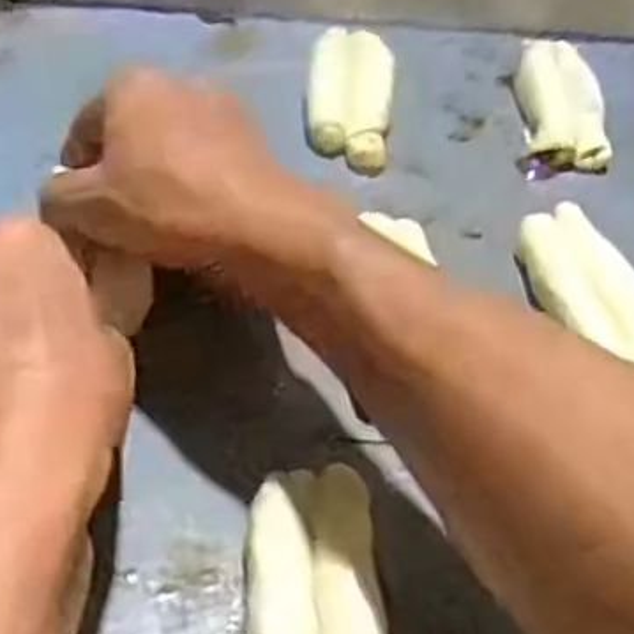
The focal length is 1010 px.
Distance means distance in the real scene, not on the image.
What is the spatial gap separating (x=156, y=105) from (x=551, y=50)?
0.891ft

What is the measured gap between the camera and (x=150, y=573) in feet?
1.049

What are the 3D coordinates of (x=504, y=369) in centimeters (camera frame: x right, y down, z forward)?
(4.6, 1.3, 24.9)

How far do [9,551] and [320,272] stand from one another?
0.375ft

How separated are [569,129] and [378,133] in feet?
0.312

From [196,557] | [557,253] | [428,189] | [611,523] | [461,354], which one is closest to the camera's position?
[611,523]

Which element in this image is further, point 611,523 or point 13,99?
point 13,99

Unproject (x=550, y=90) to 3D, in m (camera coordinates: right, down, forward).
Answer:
(0.117, -0.114, 0.511)

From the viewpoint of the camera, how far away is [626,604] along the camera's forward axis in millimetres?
218

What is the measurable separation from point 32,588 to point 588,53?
455mm

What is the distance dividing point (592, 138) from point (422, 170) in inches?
3.25

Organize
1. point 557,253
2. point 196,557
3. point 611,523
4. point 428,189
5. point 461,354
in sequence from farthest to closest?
point 428,189 > point 557,253 > point 196,557 > point 461,354 > point 611,523

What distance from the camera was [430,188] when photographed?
48.6cm

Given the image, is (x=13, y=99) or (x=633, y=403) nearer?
(x=633, y=403)

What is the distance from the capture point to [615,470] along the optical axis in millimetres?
227

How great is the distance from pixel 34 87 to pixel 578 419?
371 mm

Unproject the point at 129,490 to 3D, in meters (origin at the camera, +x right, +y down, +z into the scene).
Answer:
(-0.063, 0.058, 0.339)

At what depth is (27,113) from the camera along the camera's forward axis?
50.9cm

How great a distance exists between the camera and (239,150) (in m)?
0.335

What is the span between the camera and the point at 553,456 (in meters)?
0.235

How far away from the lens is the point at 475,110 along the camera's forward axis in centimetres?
51.8

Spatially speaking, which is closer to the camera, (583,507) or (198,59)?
(583,507)

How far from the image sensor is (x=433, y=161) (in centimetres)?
49.7
